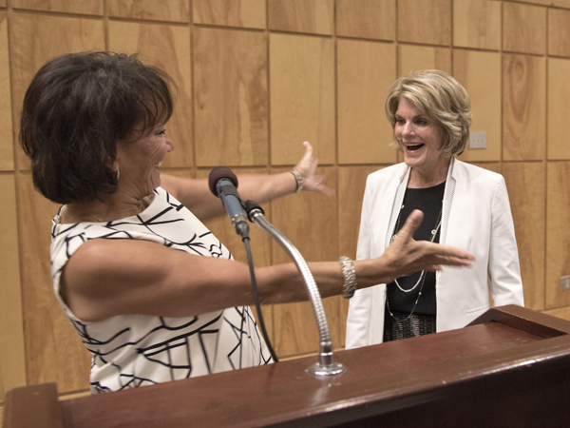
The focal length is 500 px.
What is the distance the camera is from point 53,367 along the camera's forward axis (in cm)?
304

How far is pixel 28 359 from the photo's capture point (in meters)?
2.98

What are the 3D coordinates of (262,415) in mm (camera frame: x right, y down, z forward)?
(-32, 286, 717)

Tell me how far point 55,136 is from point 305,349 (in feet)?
9.63

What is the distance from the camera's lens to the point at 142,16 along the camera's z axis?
3092 mm

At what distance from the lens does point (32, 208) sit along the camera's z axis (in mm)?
2945

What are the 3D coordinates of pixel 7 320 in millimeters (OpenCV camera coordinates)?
(-1613, 615, 2920)

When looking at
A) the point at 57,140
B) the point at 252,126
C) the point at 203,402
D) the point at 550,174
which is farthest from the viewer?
the point at 550,174

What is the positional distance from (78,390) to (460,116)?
2.69 metres

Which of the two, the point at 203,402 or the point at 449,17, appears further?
the point at 449,17

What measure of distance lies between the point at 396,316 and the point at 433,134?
775 mm

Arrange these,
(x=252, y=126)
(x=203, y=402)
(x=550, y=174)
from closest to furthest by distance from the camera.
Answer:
(x=203, y=402)
(x=252, y=126)
(x=550, y=174)

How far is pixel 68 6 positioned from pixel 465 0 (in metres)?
3.00

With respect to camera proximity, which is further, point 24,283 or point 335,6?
point 335,6

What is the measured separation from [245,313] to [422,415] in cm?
58

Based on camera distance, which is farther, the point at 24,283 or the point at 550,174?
the point at 550,174

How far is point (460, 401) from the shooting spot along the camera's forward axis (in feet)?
2.70

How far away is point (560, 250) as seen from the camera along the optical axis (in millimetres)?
4590

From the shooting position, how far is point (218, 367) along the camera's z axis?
3.66 ft

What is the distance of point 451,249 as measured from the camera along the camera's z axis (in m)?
1.14

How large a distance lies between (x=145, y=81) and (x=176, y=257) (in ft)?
1.34

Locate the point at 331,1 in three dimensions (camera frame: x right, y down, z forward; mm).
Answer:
(329, -1515, 3588)

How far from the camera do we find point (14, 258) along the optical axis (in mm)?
2926
